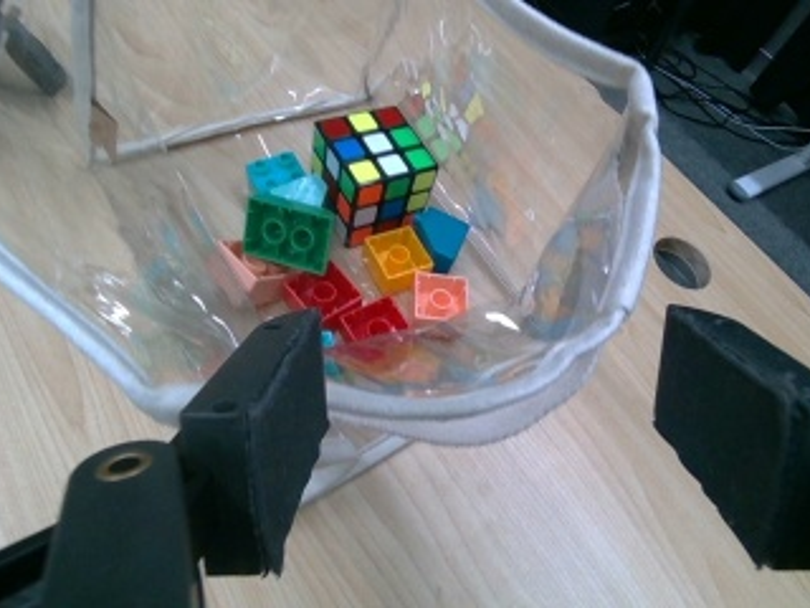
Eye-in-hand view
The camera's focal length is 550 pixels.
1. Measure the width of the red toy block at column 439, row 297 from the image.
30 mm
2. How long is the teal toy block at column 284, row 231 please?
47 mm
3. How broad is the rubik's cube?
64 mm
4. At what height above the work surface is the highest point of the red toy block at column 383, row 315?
25 mm
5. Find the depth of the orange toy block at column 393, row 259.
336 mm
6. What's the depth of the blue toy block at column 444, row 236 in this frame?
335 mm
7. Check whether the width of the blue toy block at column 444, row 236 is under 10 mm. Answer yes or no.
no
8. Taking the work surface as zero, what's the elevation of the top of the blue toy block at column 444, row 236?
32 mm
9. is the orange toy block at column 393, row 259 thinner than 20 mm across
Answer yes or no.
no
